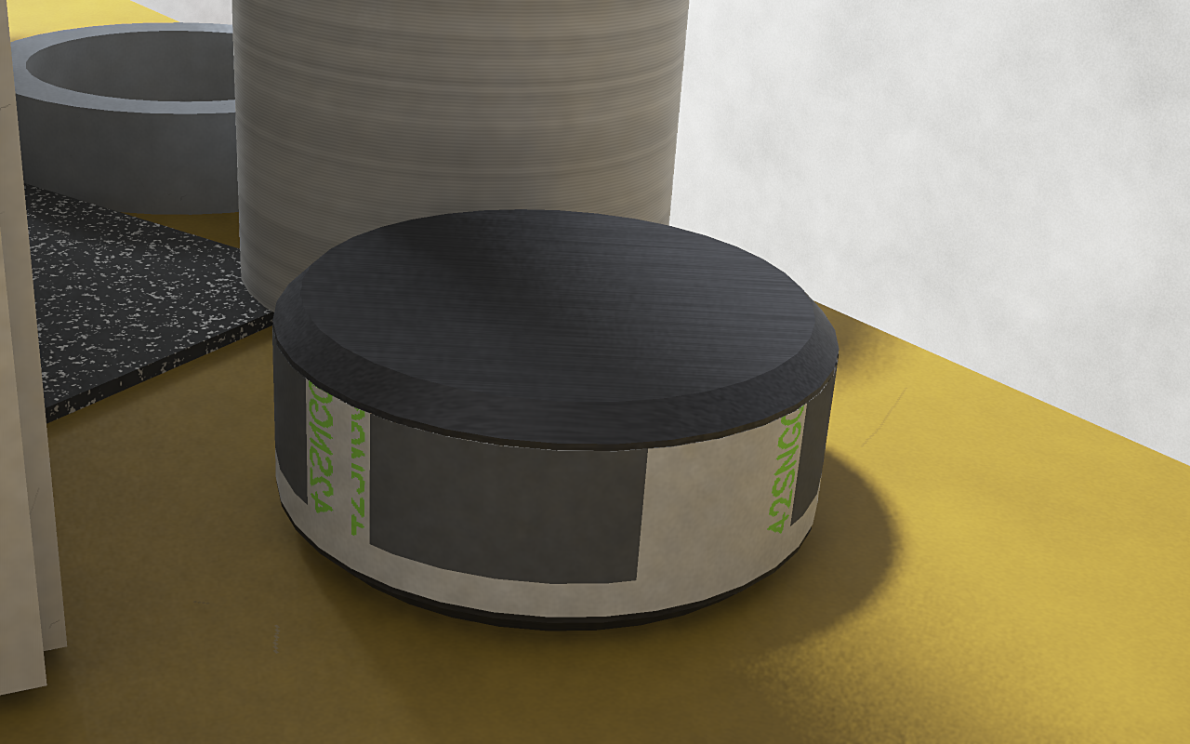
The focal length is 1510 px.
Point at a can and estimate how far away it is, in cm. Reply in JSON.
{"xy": [550, 416], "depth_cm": 19.3}
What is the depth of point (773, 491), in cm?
21.0
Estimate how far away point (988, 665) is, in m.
0.21
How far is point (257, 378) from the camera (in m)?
0.28
